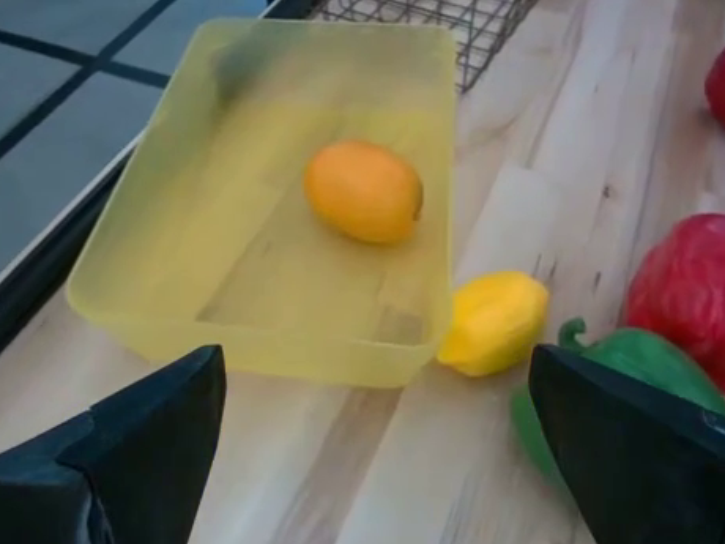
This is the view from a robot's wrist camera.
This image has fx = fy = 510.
**Question:** How far are the tips of the gripper jaws from the tray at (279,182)?
1. 18.8 centimetres
2. 28.4 centimetres
**Answer:** 2

**Question:** Relative to my fingertips, how far to the side is the yellow lemon at (492,322)?
1. 7.0 centimetres to the right
2. 7.0 centimetres to the left
**Answer:** 1

**Question:** What depth does the camera see the yellow lemon at (492,322) at?
1. 17.9 centimetres
2. 36.2 centimetres
3. 25.4 centimetres
**Answer:** 3

**Question:** What's the fingertip-to-target distance if the target is the orange lemon at (363,193)?
1. 43.0 centimetres
2. 20.3 centimetres
3. 91.0 centimetres
4. 192.5 centimetres
**Answer:** 2

